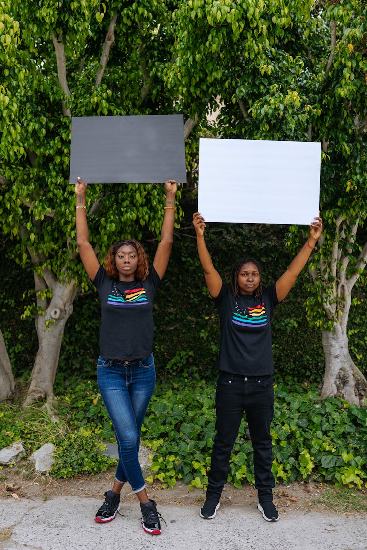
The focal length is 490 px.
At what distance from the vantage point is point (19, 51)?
3990 millimetres

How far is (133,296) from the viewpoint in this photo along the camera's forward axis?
3.13m

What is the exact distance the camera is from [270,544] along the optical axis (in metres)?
3.04

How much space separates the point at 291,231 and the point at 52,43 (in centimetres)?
288

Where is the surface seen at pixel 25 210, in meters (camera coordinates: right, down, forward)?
(-1.71, -0.69, 5.32)

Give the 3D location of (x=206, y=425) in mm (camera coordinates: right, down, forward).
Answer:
(206, 1336, 4363)

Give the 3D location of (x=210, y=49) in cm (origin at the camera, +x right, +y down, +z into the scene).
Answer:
(21, -177, 385)

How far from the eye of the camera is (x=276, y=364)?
20.0ft

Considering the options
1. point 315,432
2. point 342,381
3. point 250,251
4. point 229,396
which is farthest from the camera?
point 250,251

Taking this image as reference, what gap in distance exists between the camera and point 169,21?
15.6 ft

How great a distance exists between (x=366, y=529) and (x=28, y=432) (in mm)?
2931

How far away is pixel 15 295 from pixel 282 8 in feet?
14.2

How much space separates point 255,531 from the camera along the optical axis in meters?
3.19

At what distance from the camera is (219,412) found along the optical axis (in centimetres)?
327

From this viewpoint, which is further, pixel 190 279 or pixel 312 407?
pixel 190 279

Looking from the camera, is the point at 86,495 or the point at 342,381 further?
the point at 342,381

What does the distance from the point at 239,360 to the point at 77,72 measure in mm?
3852

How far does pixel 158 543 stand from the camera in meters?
3.04

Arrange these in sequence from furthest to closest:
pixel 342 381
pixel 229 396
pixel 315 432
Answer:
1. pixel 342 381
2. pixel 315 432
3. pixel 229 396

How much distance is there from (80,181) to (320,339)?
12.9 feet

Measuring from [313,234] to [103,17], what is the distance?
9.86 ft

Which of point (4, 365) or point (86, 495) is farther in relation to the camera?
point (4, 365)

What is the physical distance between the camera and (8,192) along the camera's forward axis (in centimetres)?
451
